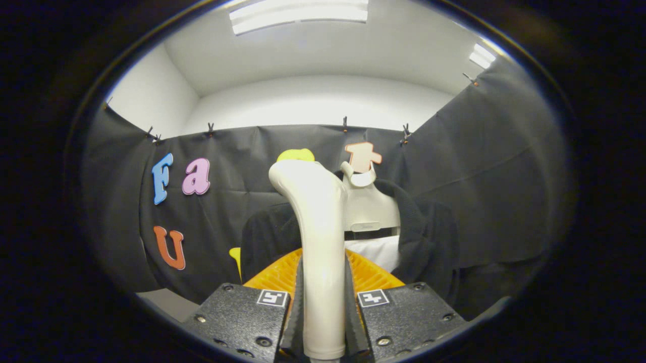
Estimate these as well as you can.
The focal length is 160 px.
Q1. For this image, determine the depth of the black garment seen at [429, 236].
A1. 207mm

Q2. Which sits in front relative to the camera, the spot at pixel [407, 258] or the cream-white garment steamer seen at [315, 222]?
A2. the cream-white garment steamer seen at [315, 222]

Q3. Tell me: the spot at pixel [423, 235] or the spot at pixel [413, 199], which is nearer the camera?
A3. the spot at pixel [423, 235]

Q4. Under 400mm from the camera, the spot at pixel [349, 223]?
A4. yes

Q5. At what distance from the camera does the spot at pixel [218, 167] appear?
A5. 680mm

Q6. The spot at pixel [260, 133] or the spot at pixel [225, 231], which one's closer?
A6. the spot at pixel [225, 231]

